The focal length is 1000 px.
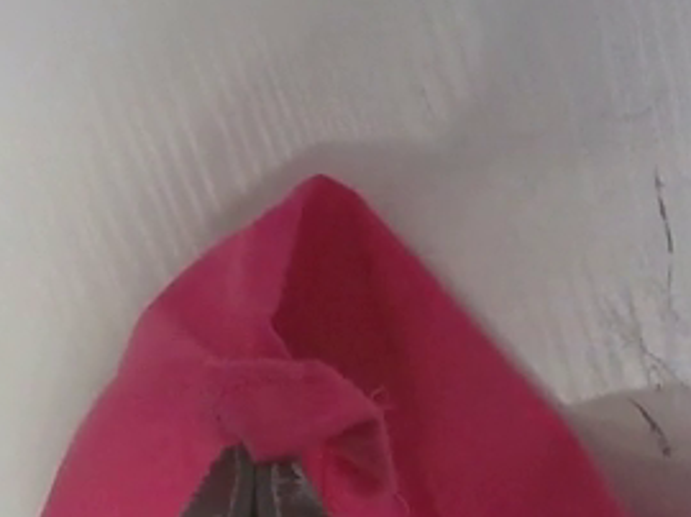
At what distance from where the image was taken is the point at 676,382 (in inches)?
7.35

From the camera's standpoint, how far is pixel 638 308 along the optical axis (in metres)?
0.184

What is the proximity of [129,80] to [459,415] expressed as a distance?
9.3cm

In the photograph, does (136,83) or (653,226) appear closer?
(653,226)

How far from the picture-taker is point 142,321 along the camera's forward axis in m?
0.211

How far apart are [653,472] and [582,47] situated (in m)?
0.082

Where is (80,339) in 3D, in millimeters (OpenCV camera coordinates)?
(-61, 18, 227)

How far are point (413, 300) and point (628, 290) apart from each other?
1.56 inches

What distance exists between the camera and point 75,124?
20.6 centimetres

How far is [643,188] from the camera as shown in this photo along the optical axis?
176 mm

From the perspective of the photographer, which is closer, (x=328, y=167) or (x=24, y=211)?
(x=328, y=167)

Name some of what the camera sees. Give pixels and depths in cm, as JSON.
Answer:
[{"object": "peak", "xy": [326, 272], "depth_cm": 19.1}]

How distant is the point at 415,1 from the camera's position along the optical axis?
0.176 metres

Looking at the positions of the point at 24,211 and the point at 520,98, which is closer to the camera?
the point at 520,98

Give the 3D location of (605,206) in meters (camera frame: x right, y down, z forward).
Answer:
(0.045, -0.009, 0.179)

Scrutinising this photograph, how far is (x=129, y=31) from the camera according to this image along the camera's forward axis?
0.194 m

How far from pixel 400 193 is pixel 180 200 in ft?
0.153

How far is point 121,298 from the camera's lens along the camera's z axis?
21.9 cm
